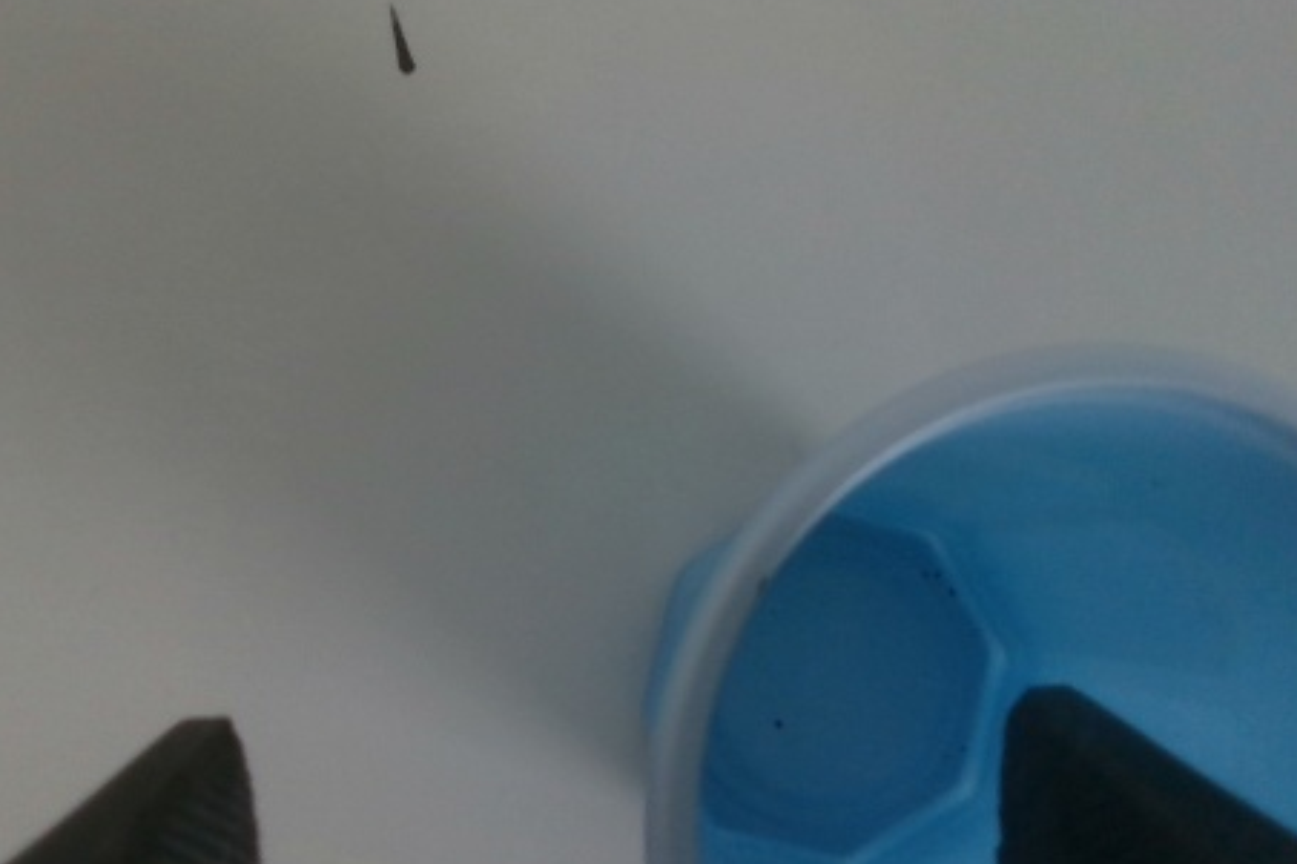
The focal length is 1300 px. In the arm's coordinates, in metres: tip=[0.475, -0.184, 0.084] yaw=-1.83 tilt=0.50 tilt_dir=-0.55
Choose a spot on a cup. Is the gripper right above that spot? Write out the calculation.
Cup: pixel (822, 670)
Going straight down, the gripper lands at: (572, 730)
Offset right in the picture ≈ 0.035 m
Offset up in the picture ≈ 0.006 m
Picture right, in the arm's axes = (cos(yaw), sin(yaw)) = (cos(-1.83), sin(-1.83)) = (-0.256, -0.967)
Picture up, in the arm's axes = (-sin(yaw), cos(yaw)) = (0.967, -0.256)
Move = offset right × picture right + offset up × picture up = 0.035 × (-0.256, -0.967) + 0.006 × (0.967, -0.256) = (-0.003, -0.035) m
New position = tip + move = (0.475, -0.184) + (-0.003, -0.035) = (0.472, -0.219) m
Distance to move = √((-0.003)² + (-0.035)²) = 0.035 m
Lined up (within 0.02 m)? 0.035 ≥ 0.02, so no
